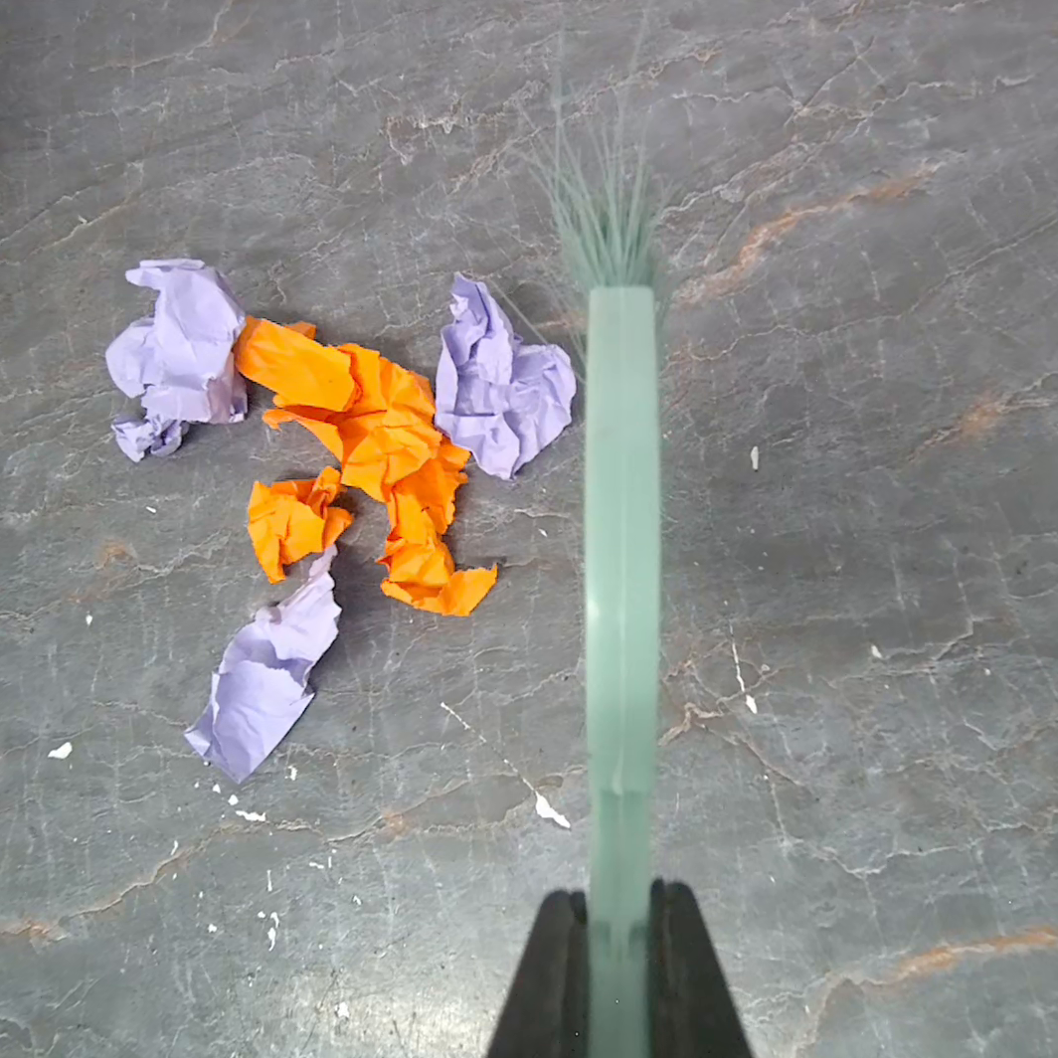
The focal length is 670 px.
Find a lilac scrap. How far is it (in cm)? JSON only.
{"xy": [505, 383], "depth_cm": 27.5}
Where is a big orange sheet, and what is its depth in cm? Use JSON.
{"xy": [372, 416], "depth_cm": 29.2}
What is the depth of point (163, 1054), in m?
0.257
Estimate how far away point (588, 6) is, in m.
0.325
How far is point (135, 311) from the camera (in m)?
0.335
